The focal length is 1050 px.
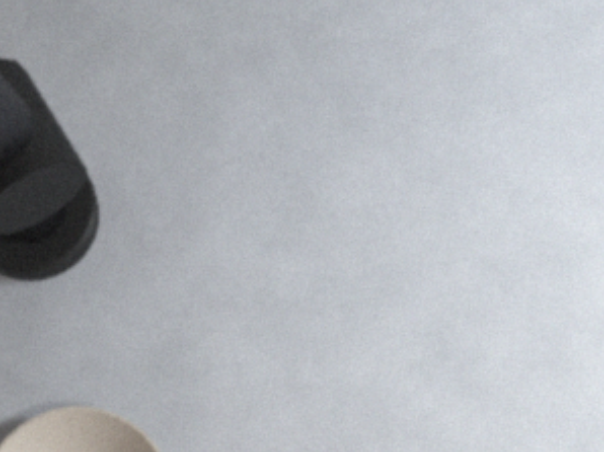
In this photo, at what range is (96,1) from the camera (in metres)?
1.075

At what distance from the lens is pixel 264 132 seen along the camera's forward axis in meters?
1.041

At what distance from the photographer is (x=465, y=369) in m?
0.979

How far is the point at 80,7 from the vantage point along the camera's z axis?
1070mm

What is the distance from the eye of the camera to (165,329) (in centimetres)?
96.4

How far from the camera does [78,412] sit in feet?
2.975

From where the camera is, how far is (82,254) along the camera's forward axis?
966 mm
